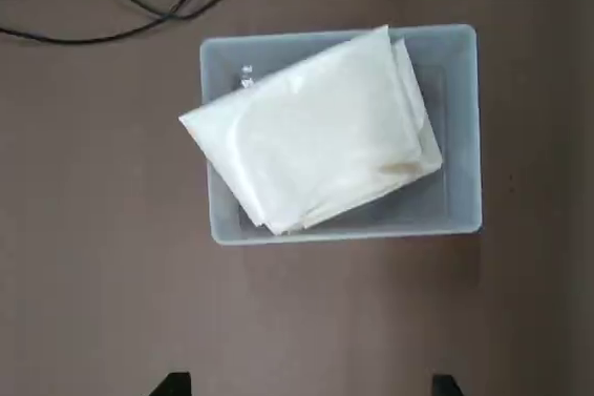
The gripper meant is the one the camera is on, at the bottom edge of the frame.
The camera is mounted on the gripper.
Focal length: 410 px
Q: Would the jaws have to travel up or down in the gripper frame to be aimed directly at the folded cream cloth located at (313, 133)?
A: The gripper should go up.
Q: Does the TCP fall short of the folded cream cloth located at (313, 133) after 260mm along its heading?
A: yep
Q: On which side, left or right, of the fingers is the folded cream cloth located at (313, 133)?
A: Left for the folded cream cloth located at (313, 133).
